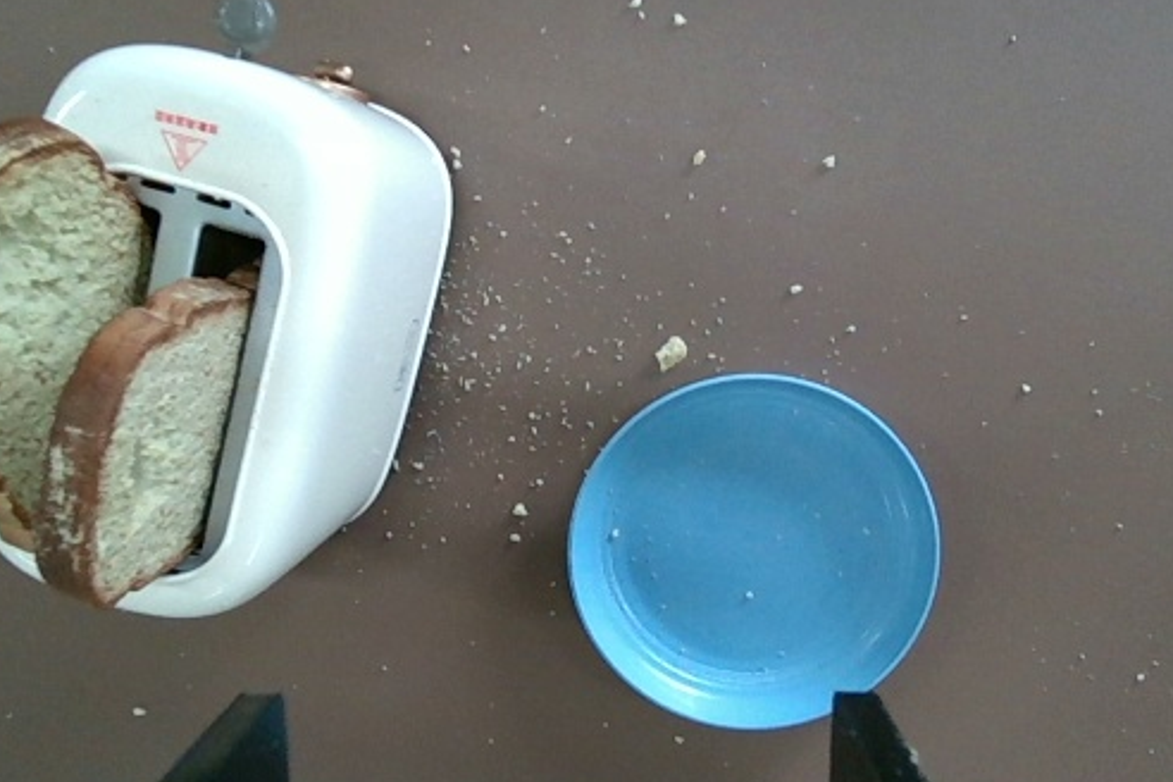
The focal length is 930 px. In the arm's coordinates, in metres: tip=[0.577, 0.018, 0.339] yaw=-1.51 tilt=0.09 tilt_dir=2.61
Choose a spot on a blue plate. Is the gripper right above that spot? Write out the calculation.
Blue plate: at (756, 544)
Going straight down, the gripper lands at: (633, 376)
Gap right in the image ≈ 0.065 m
Gap up in the image ≈ -0.093 m
Image right, in the arm's axes = (cos(yaw), sin(yaw)) = (cos(-1.51), sin(-1.51)) = (0.061, -0.998)
Image up, in the arm's axes = (-sin(yaw), cos(yaw)) = (0.998, 0.061)
Move = gap right · image right + gap up · image up = 0.065 · (0.061, -0.998) + (-0.093) · (0.998, 0.061) = (-0.089, -0.071) m
Target = tip + move = (0.577, 0.018) + (-0.089, -0.071) = (0.488, -0.053) m
Length of the move = √((-0.089)² + (-0.071)²) = 0.114 m
Lined up (within 0.02 m)? 0.114 ≥ 0.02, so no
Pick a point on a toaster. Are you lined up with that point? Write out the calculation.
Toaster: at (337, 294)
Going straight down, the gripper lands at: (633, 376)
Gap right in the image ≈ -0.107 m
Gap up in the image ≈ 0.061 m
Image right, in the arm's axes = (cos(yaw), sin(yaw)) = (cos(-1.51), sin(-1.51)) = (0.061, -0.998)
Image up, in the arm's axes = (-sin(yaw), cos(yaw)) = (0.998, 0.061)
Move = gap right · image right + gap up · image up = -0.107 · (0.061, -0.998) + 0.061 · (0.998, 0.061) = (0.054, 0.111) m
Target = tip + move = (0.577, 0.018) + (0.054, 0.111) = (0.631, 0.129) m
Length of the move = √(0.054² + 0.111²) = 0.123 m
Lined up (within 0.02 m)? 0.123 ≥ 0.02, so no
